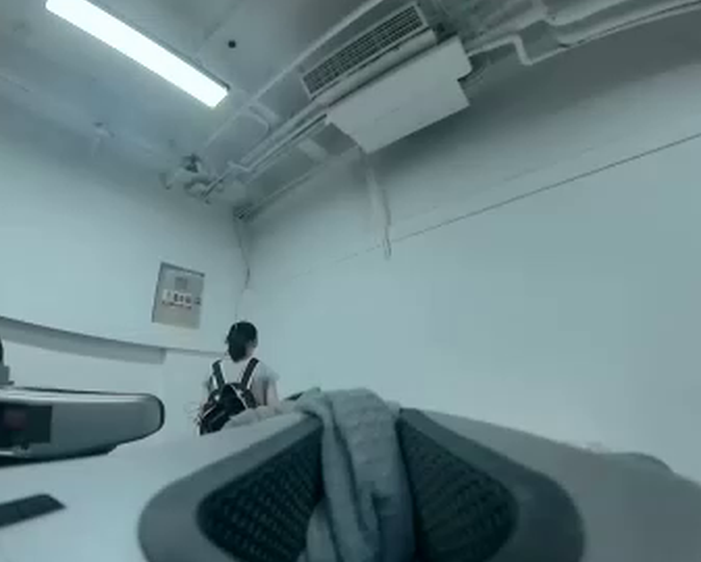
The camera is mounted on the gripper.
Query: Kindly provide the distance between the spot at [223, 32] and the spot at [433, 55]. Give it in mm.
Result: Approximately 1590 millimetres.
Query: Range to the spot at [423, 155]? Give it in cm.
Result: Approximately 234.9 centimetres.
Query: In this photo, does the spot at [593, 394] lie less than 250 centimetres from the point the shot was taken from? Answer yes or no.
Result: Yes.
